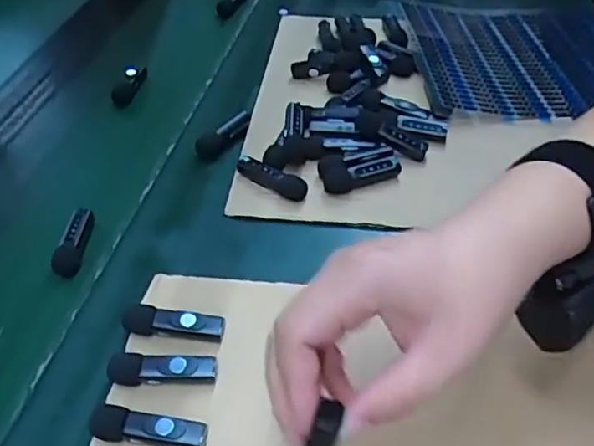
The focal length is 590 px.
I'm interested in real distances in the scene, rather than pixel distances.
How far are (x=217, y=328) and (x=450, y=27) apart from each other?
457 millimetres

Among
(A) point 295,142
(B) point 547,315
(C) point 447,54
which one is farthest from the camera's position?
(C) point 447,54

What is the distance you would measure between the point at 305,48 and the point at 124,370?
1.348 feet

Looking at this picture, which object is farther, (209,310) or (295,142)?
(295,142)

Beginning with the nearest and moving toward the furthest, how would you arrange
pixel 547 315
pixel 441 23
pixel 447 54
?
pixel 547 315 < pixel 447 54 < pixel 441 23

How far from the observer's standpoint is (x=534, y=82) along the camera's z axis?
1.957ft

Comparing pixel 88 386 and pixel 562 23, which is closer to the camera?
pixel 88 386

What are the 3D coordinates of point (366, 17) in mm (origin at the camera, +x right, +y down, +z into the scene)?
(80, -240, 698)

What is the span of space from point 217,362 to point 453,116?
12.42 inches

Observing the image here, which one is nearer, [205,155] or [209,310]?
[209,310]

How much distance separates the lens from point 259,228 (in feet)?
1.500

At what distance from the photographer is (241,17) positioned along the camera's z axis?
760mm

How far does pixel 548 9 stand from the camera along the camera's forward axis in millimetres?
706

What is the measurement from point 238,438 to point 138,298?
0.403 ft

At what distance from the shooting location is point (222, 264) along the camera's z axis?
431mm

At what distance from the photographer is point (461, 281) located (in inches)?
9.76

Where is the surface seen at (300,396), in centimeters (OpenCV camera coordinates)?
(0.2, 7.2, 24.3)

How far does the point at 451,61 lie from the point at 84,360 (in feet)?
1.464

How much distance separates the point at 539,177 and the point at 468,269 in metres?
0.069

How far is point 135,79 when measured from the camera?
2.016 ft

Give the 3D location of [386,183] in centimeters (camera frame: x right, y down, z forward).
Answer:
(7.3, -3.2, 48.9)

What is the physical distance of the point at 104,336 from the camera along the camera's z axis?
14.61 inches

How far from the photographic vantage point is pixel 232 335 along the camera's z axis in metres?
0.368
